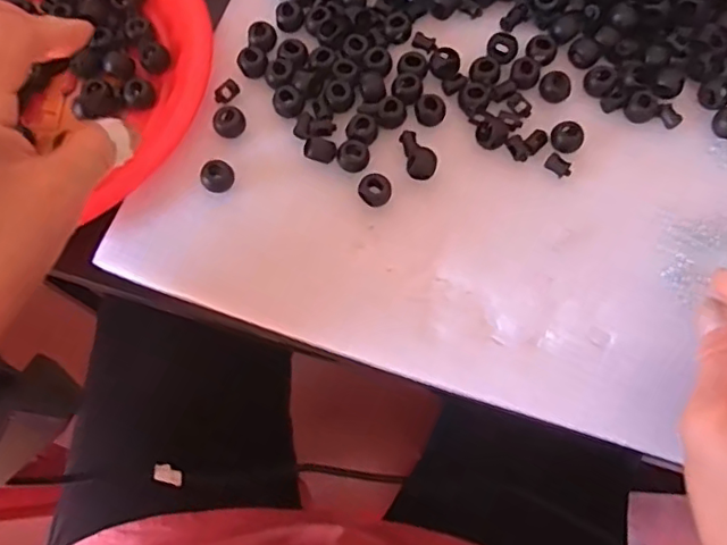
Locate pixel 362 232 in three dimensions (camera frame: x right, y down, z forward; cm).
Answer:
(0.0, -2.2, 34.6)

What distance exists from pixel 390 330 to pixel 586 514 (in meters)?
0.290

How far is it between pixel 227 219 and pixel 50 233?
105 mm

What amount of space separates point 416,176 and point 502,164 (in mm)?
49

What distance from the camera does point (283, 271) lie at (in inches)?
13.38

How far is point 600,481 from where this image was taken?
0.506m

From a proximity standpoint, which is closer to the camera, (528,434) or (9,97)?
(9,97)

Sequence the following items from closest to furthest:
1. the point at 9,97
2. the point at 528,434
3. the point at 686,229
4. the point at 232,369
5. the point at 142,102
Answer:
the point at 9,97
the point at 686,229
the point at 142,102
the point at 528,434
the point at 232,369

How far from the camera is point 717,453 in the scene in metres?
0.241

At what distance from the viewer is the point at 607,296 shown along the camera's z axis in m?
0.330

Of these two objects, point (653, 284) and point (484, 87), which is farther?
point (484, 87)

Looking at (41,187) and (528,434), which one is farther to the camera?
(528,434)

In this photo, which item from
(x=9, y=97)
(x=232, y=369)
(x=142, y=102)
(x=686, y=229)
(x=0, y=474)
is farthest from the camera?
(x=232, y=369)

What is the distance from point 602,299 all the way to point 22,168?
271mm

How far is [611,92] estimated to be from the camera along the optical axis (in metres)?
0.361

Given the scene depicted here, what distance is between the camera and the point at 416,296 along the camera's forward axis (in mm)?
335

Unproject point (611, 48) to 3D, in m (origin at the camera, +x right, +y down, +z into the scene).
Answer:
(0.142, -0.128, 0.366)

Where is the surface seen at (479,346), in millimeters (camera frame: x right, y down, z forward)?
(59, 38, 325)

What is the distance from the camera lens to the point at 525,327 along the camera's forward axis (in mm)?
328

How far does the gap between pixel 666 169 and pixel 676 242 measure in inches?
1.71

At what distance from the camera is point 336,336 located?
0.330 meters

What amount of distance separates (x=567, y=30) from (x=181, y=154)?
231mm

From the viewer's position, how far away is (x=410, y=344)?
0.327 metres
